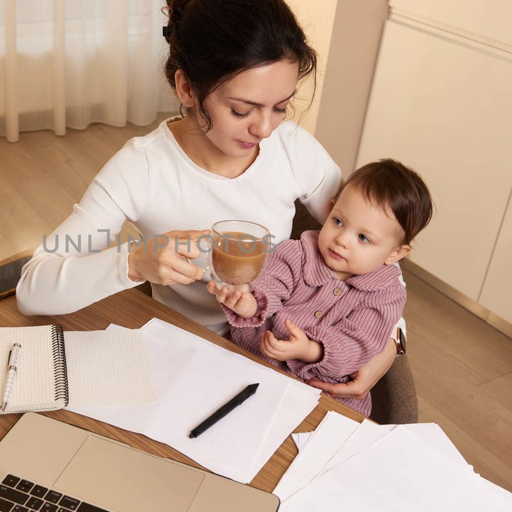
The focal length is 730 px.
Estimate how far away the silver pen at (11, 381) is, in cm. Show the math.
Edge pixels: (16, 342), (4, 412)
True size across the line of sight: about 11.1 cm
Apparent size = sqrt((16 - 4)^2 + (412 - 342)^2) = 71 px
Distance from the camera = focal length * true size / apparent size = 730 * 11.1 / 71 = 114.1 cm
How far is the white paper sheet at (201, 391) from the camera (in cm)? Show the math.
Edge pixels: (140, 328), (316, 405)
True size across the line of sight: about 29.7 cm
Apparent size = sqrt((316 - 140)^2 + (405 - 328)^2) = 192 px
Distance from the camera = focal length * true size / apparent size = 730 * 29.7 / 192 = 112.9 cm
